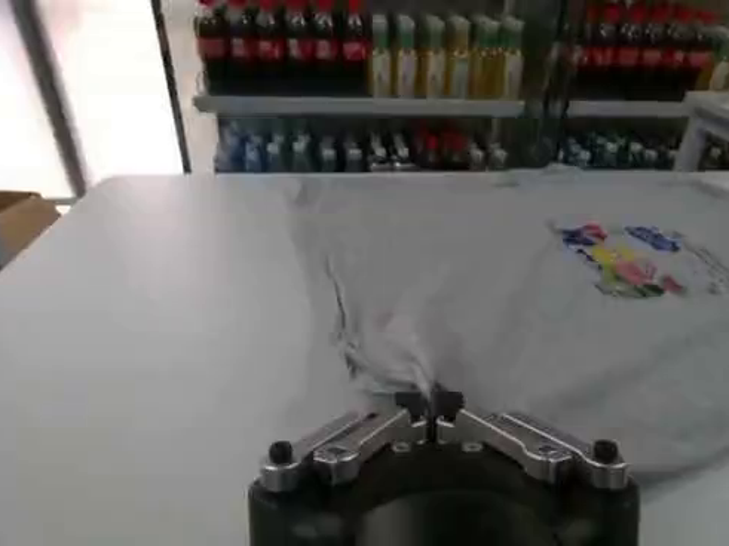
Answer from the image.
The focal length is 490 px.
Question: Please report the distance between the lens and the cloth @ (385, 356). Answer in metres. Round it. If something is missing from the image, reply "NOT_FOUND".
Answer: 0.3 m

